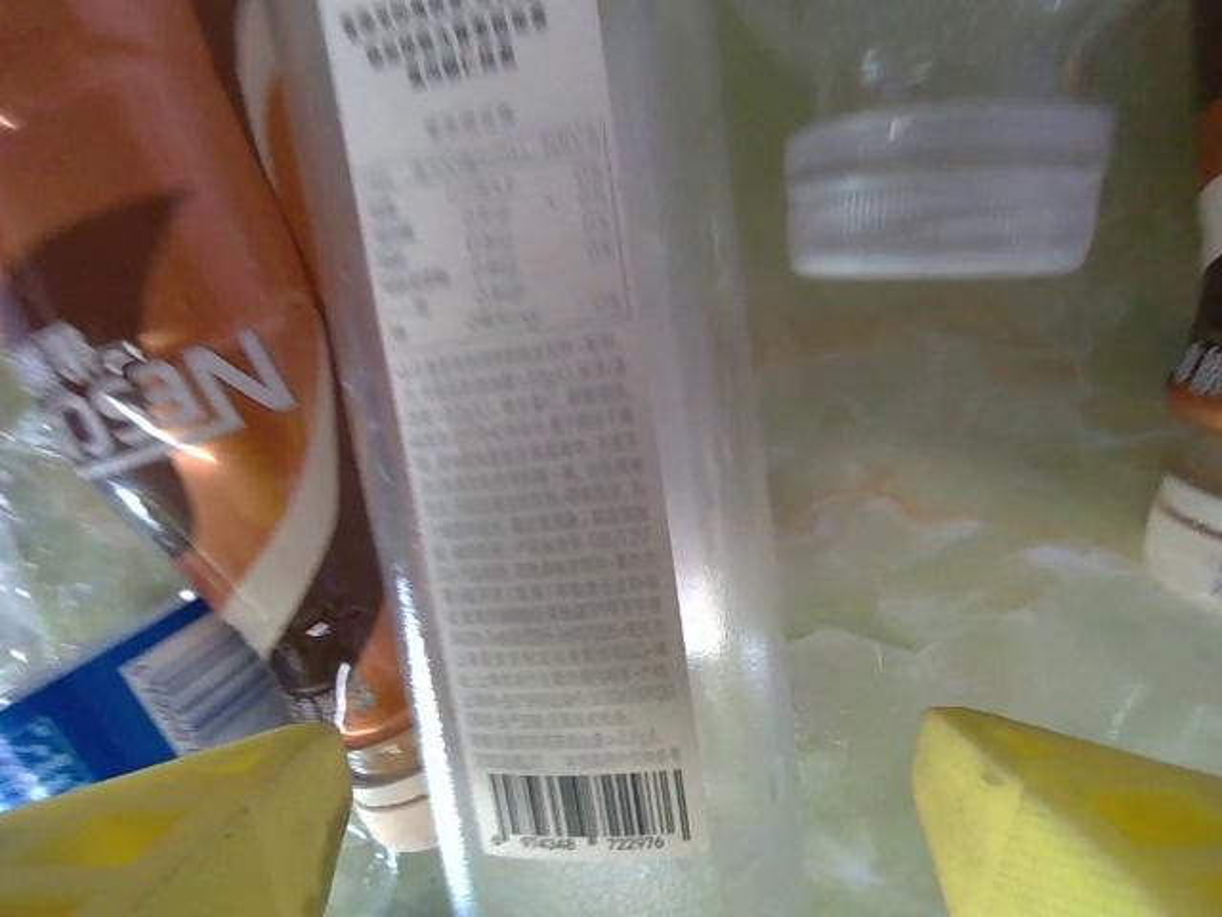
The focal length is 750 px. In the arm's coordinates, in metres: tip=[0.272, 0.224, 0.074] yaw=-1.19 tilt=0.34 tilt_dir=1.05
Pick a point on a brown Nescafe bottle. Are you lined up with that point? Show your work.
Brown Nescafe bottle: at (163, 325)
Going straight down, the gripper lands at: (636, 734)
Error right in the image ≈ -0.063 m
Error up in the image ≈ 0.054 m
Image right, in the arm's axes = (cos(yaw), sin(yaw)) = (cos(-1.19), sin(-1.19)) = (0.372, -0.928)
Image up, in the arm's axes = (-sin(yaw), cos(yaw)) = (0.928, 0.372)
Move = error right · image right + error up · image up = -0.063 · (0.372, -0.928) + 0.054 · (0.928, 0.372) = (0.027, 0.079) m
New position = tip + move = (0.272, 0.224) + (0.027, 0.079) = (0.299, 0.303) m
Distance to move = √(0.027² + 0.079²) = 0.083 m
Lined up (within 0.02 m)? 0.083 ≥ 0.02, so no
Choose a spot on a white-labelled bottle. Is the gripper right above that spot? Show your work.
White-labelled bottle: at (516, 161)
Going straight down, the gripper lands at: (636, 734)
Error right in the image ≈ -0.011 m
Error up in the image ≈ 0.071 m
Image right, in the arm's axes = (cos(yaw), sin(yaw)) = (cos(-1.19), sin(-1.19)) = (0.372, -0.928)
Image up, in the arm's axes = (-sin(yaw), cos(yaw)) = (0.928, 0.372)
Move = error right · image right + error up · image up = -0.011 · (0.372, -0.928) + 0.071 · (0.928, 0.372) = (0.062, 0.037) m
New position = tip + move = (0.272, 0.224) + (0.062, 0.037) = (0.334, 0.261) m
Distance to move = √(0.062² + 0.037²) = 0.072 m
Lined up (within 0.02 m)? 0.072 ≥ 0.02, so no
